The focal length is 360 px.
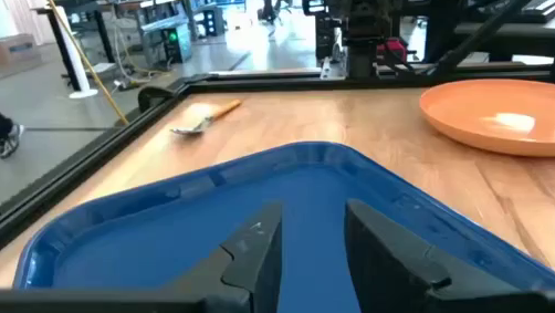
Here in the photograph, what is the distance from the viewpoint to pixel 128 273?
12.27 inches

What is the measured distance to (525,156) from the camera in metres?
0.426

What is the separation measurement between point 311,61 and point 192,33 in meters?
2.255

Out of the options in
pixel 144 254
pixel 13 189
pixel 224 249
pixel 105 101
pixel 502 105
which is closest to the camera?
pixel 224 249

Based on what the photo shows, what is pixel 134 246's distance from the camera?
0.345 m

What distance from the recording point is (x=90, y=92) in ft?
12.625

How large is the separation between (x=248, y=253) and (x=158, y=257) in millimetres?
285

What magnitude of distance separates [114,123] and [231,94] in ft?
8.567

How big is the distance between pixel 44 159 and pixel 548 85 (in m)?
2.806

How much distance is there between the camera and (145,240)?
0.350 meters

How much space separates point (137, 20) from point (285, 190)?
4613 mm

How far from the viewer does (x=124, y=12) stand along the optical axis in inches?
167.95

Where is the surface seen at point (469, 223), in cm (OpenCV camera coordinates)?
(15.9, 5.6, 29.1)

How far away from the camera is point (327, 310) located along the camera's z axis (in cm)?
26.0

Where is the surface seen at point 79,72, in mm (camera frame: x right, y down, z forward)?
(-2111, -894, 3823)

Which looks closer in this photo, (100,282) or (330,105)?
(100,282)

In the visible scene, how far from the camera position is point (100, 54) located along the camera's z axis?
453.3 centimetres

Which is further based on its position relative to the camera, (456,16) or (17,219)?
(456,16)

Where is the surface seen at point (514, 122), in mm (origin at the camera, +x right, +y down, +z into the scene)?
(348, -50, 515)

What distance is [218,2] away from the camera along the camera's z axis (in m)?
5.702

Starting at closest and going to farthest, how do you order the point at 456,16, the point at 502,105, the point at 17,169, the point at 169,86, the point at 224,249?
the point at 224,249
the point at 502,105
the point at 169,86
the point at 456,16
the point at 17,169

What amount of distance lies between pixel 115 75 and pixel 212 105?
4.081 m

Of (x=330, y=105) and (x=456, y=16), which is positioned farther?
(x=456, y=16)
